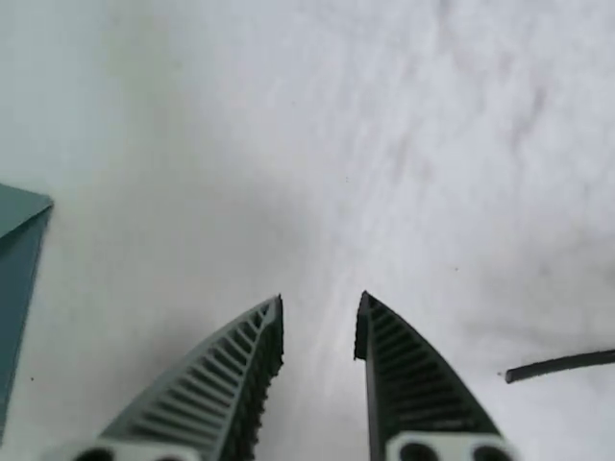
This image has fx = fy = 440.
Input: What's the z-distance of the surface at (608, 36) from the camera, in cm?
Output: Somewhere near 14.1 cm.
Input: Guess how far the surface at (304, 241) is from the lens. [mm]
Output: Depth: 159 mm.
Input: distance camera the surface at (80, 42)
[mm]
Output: It's 169 mm away.
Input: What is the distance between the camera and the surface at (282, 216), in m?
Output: The depth is 0.160 m.
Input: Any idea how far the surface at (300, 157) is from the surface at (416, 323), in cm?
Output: Looks like 7.2 cm.
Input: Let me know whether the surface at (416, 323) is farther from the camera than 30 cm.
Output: Nope.
